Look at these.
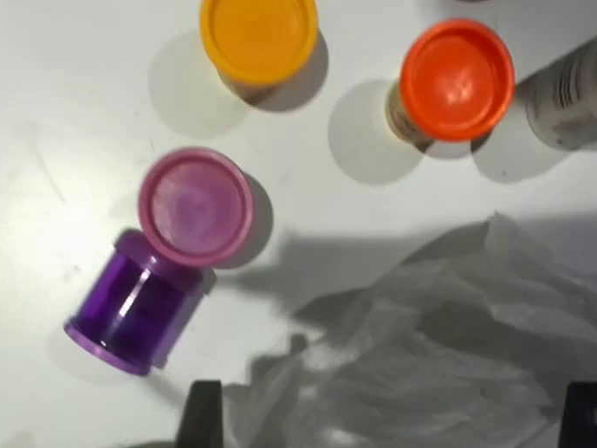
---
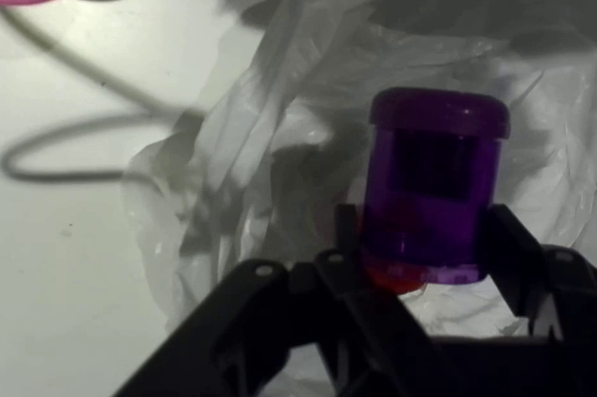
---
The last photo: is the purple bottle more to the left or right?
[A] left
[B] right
B

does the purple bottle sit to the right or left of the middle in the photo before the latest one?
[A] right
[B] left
B

